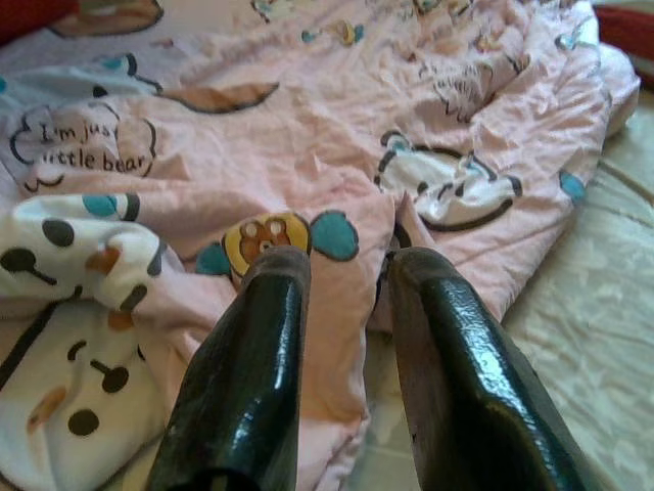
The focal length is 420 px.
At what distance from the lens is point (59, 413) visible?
0.28 metres

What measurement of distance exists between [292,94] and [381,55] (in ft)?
0.87

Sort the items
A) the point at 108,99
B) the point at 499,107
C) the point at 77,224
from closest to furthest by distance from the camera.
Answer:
the point at 77,224 < the point at 108,99 < the point at 499,107

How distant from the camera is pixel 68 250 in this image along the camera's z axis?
0.27 metres

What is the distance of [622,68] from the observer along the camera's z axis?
0.71 m

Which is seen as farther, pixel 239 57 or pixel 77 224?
pixel 239 57

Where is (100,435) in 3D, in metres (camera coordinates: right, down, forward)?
(-0.153, 0.133, 0.277)

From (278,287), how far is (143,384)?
279 millimetres

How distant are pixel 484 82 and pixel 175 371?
2.046 feet

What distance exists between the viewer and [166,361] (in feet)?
0.93

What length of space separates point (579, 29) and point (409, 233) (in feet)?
2.33

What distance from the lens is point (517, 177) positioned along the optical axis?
49.6 centimetres

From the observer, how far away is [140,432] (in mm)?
282

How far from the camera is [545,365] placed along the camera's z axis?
394mm

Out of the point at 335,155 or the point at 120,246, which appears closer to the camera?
the point at 120,246

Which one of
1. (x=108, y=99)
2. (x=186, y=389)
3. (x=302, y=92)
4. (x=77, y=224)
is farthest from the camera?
(x=302, y=92)

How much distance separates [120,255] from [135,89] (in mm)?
324

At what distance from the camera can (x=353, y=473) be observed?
0.30 metres

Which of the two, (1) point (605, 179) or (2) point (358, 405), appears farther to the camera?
(1) point (605, 179)

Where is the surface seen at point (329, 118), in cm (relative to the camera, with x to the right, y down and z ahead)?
(0.6, -15.7, 51.5)

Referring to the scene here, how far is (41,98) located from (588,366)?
26.27 inches

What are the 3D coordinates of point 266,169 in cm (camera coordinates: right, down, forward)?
(-6.5, -8.0, 45.1)

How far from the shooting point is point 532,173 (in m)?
0.50
